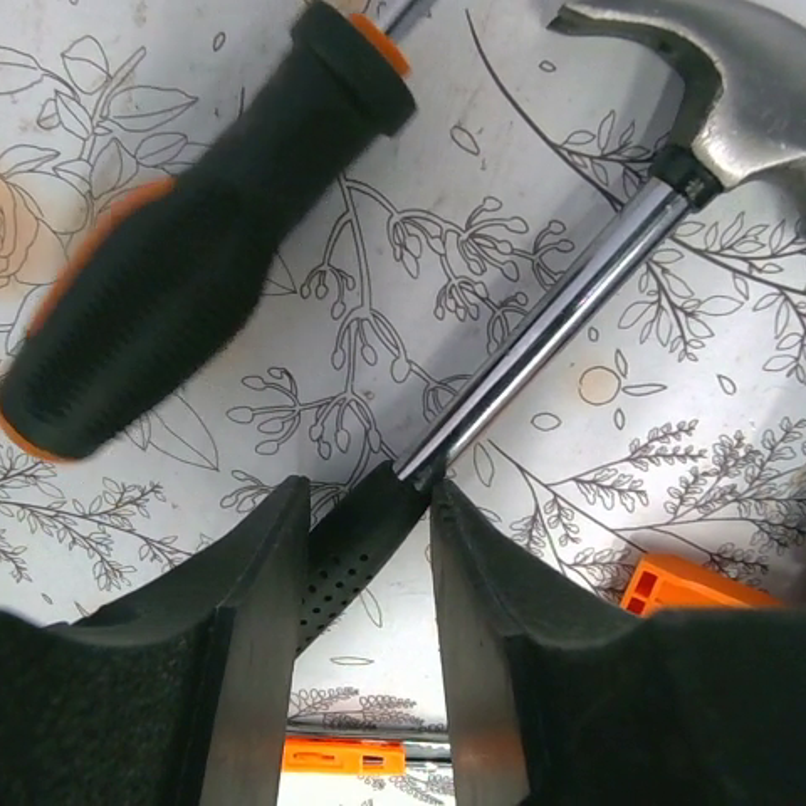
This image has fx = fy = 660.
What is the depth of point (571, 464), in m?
0.15
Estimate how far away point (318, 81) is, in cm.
10.4
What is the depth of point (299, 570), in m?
0.13
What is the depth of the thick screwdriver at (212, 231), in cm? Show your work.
Real span ~ 9.5 cm
Edge pixels: (12, 437), (394, 45)
Span in the image = sqrt((394 - 12)**2 + (437 - 45)**2) = 547 px
Distance = focal length * real span / span in the image = 660 * 9.5 / 547 = 11.5 cm
